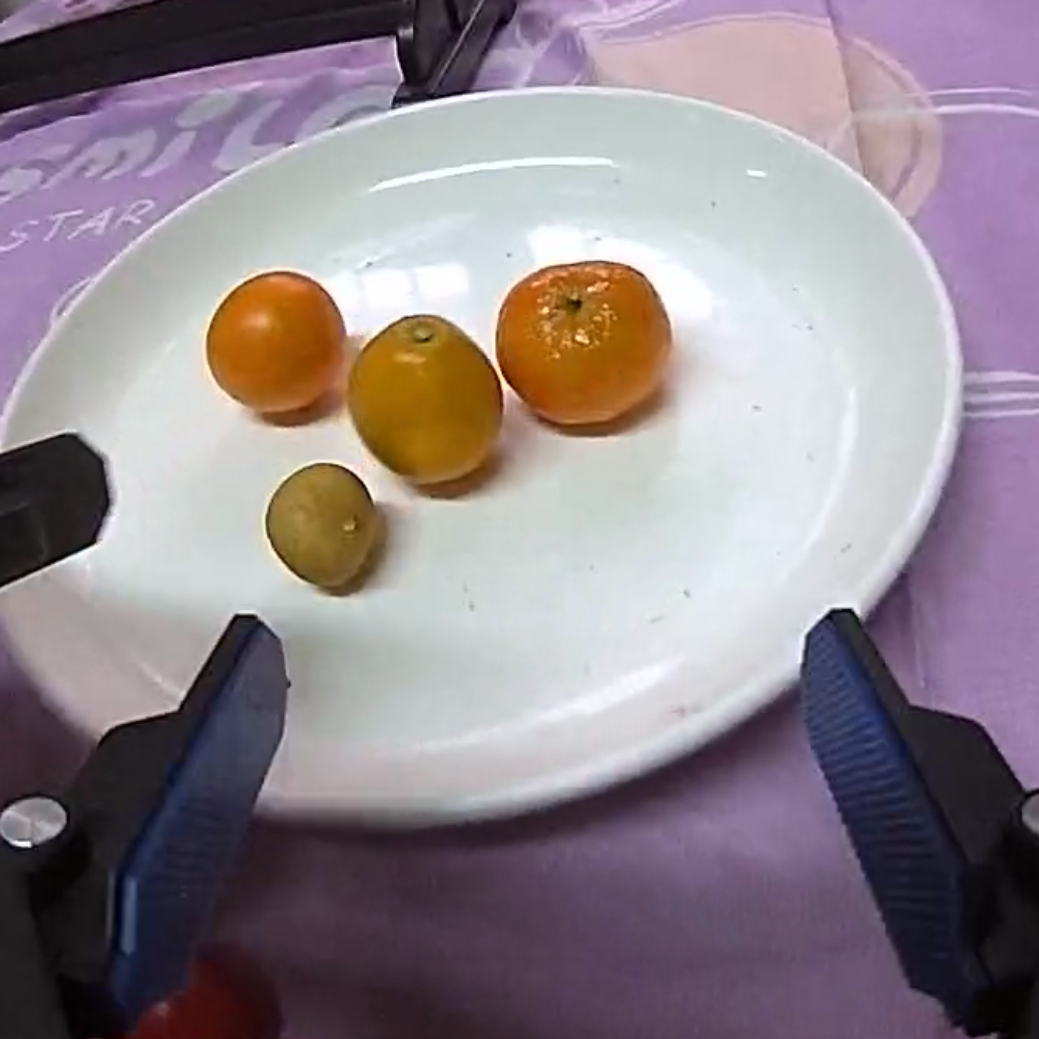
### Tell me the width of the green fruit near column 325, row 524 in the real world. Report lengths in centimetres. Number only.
2.6

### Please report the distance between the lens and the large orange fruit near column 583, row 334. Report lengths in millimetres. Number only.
225

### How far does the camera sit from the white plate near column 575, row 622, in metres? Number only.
0.200

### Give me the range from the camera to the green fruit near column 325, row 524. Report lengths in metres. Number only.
0.206

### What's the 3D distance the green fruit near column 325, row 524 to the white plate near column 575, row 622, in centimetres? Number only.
5.9

